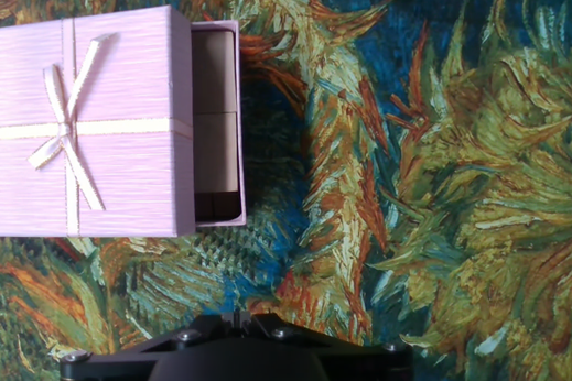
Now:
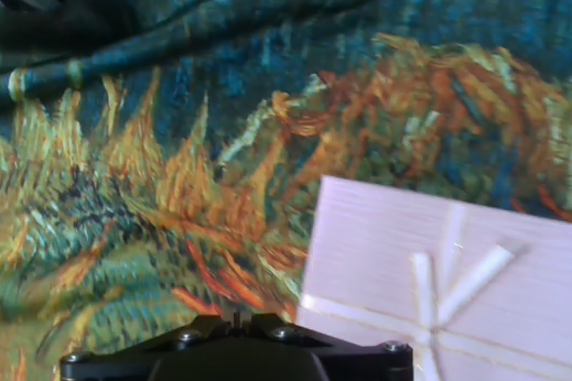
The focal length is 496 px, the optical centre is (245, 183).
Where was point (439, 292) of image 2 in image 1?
[67, 94]
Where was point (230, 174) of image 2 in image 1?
out of view
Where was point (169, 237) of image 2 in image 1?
out of view
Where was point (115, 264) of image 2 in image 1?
out of view
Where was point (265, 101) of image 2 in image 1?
out of view
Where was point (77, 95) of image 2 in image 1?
out of view
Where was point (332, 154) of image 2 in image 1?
hidden
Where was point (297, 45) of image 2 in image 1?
out of view
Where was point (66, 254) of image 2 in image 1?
out of view
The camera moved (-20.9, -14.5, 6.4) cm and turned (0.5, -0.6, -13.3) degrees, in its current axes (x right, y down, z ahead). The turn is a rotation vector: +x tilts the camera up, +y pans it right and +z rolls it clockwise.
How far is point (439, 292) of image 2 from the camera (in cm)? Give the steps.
Same point in image 1: (67, 94)
Lens distortion: small
Corrected for the turn = (67, 94) rotated by (-0.5, 0.6, 13.3) degrees = (98, 61)
Disparity in x = 98 - 439 = -341 px
Pixels from centre = 98 - 245 = -147 px
Depth = (focal length · move right - pixels from centre · move ahead) / disparity = (496 · (-20.9) - (-147) · 6.4) / (-341) = (-10366.4 - (-940.8)) / (-341) = -9425.6 / (-341) = 27.6 cm
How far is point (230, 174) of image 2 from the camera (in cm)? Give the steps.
Same point in image 1: out of view, so can't triangulate
Depth ≈ 36.5 cm
